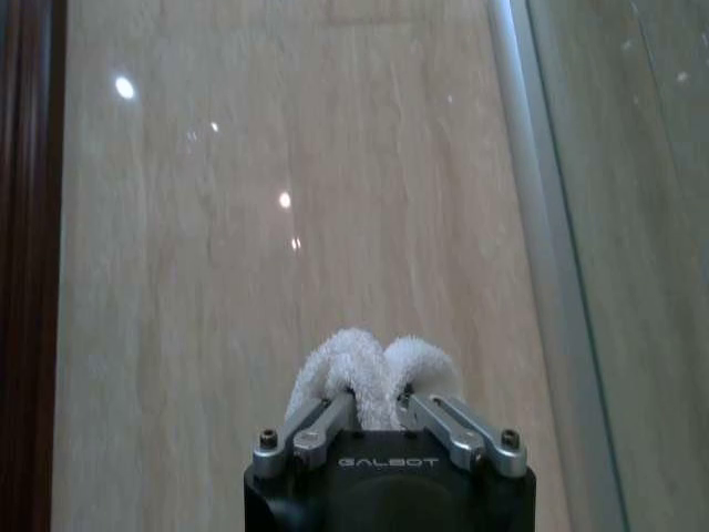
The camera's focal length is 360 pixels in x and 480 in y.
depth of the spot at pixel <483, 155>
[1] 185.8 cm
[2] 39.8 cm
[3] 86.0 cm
2
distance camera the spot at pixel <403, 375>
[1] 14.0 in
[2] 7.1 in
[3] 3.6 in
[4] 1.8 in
2
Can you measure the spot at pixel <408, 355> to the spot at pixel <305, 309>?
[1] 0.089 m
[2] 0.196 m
2
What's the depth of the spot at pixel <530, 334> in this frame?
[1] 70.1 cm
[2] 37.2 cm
2
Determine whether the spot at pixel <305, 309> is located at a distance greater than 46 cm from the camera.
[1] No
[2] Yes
1
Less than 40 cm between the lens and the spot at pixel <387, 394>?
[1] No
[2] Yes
2
